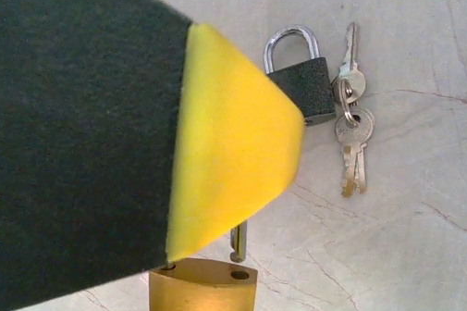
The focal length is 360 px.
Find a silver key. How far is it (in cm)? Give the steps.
Position in the image: (352, 137)
Opposite edges: (345, 196), (357, 106)
Apparent size = sqrt((357 - 345)**2 + (196 - 106)**2) = 91 px
Actual size ~ 4.1 cm
Depth = focal length * actual size / apparent size = 360 * 4.1 / 91 = 16.2 cm
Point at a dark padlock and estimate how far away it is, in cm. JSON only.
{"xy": [303, 81], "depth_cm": 16.7}
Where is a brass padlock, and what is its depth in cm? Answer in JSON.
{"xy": [202, 298], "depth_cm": 7.9}
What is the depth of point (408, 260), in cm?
15.2
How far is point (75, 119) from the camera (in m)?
0.048
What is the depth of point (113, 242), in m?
0.054
